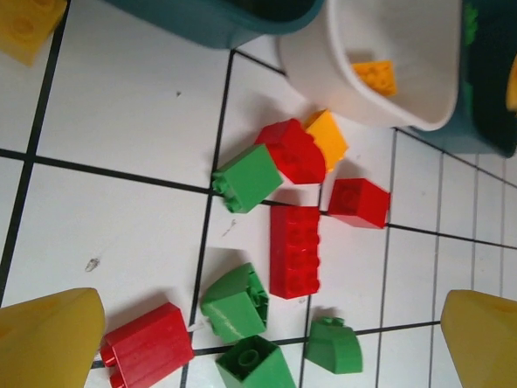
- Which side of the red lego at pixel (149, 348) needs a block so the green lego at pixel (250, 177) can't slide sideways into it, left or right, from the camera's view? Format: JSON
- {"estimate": "right"}
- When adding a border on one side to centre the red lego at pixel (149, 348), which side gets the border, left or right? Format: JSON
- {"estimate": "left"}
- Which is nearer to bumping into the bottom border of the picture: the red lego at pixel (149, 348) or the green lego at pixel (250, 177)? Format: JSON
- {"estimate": "the red lego"}
